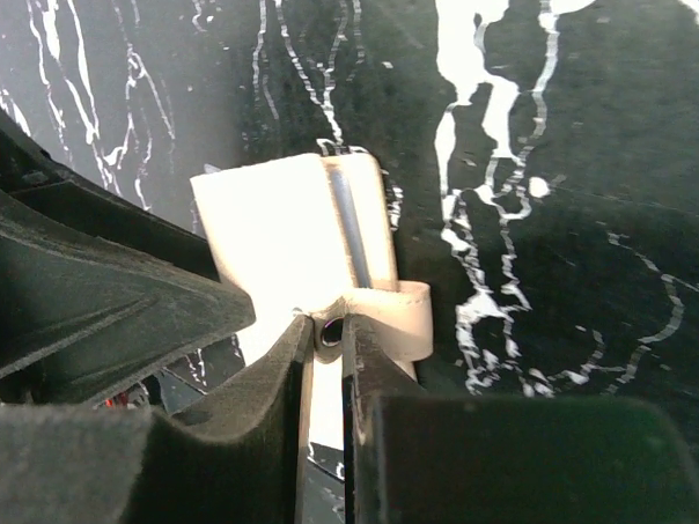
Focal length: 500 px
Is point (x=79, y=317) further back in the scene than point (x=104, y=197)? no
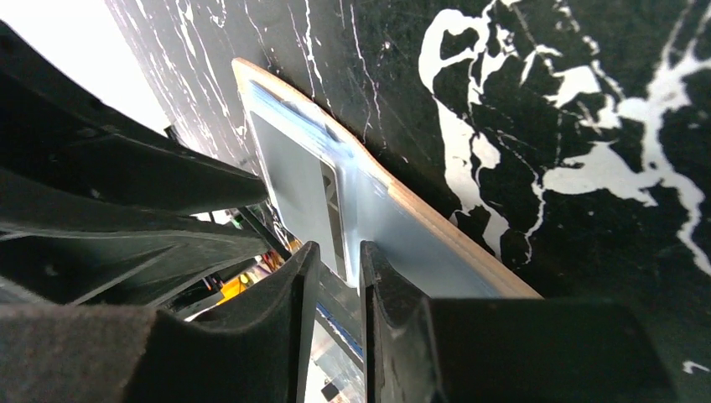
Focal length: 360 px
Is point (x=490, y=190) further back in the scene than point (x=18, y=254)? no
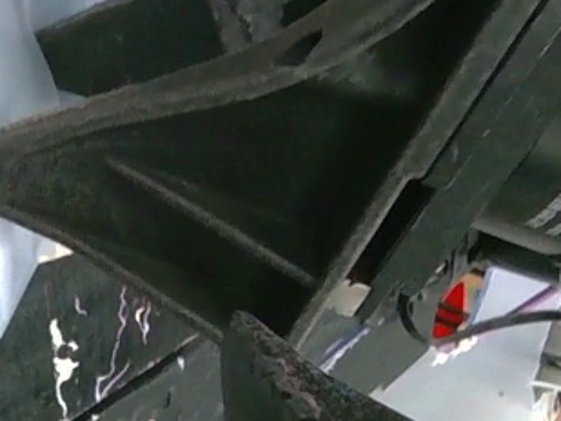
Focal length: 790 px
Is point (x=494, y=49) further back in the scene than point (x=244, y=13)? no
